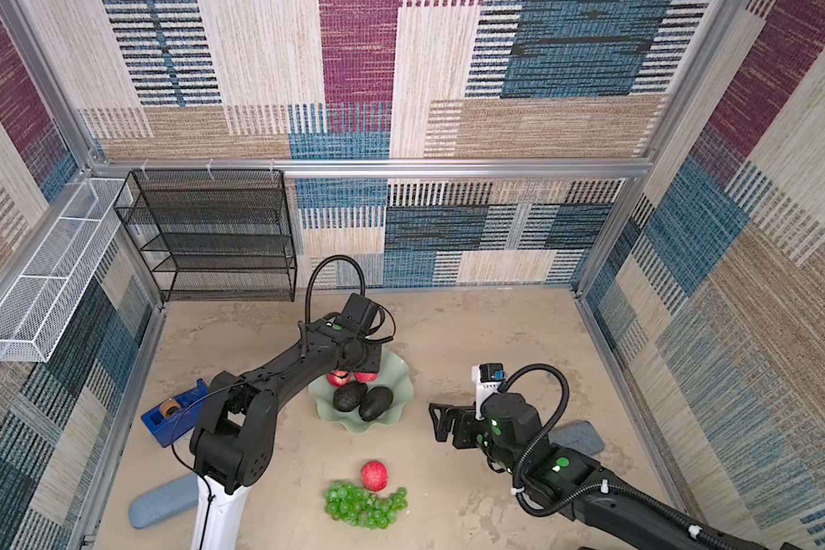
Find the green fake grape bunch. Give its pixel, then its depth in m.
(350, 502), 0.827 m
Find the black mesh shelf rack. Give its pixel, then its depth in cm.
(206, 234), 113.2 cm
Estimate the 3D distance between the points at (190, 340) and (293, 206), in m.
0.43
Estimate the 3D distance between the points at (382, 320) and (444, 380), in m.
0.30
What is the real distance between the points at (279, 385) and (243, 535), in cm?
41.3
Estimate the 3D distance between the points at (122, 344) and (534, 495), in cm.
97.3
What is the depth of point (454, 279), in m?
1.26
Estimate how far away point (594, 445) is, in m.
0.91
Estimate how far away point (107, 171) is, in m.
0.94
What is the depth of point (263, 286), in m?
1.25
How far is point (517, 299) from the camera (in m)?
1.22
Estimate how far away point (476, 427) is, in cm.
72.1
